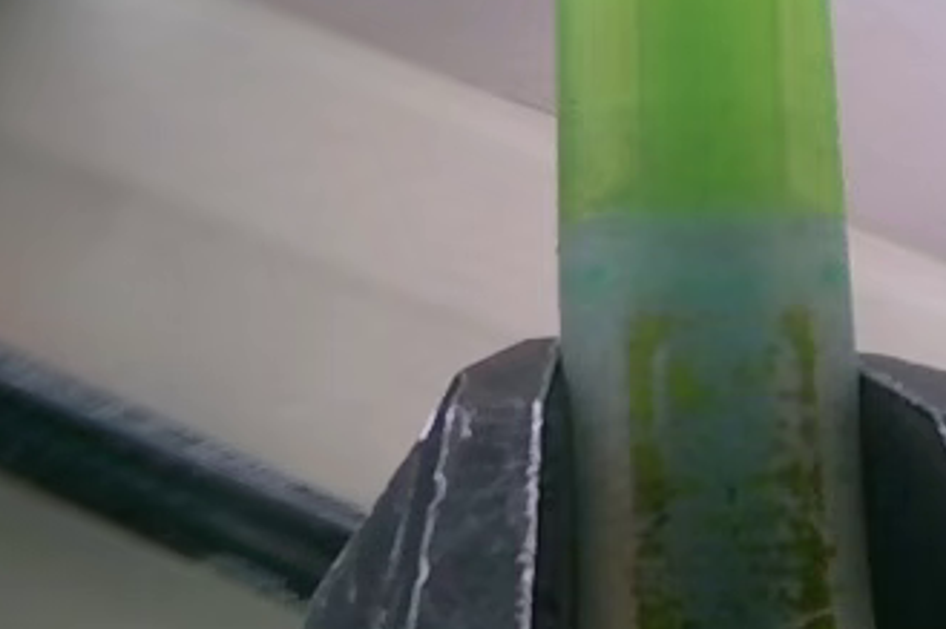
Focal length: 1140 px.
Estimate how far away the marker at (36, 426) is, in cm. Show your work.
Physical span: about 1.6 cm
Endpoints: (14, 474), (60, 375)
Span in pixels = sqrt((60 - 14)^2 + (474 - 375)^2) = 109 px
Depth = focal length * physical span / span in pixels = 1140 * 1.6 / 109 = 16.7 cm
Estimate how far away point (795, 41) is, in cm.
9.5
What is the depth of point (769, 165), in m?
0.091
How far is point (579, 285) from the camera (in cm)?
9.1
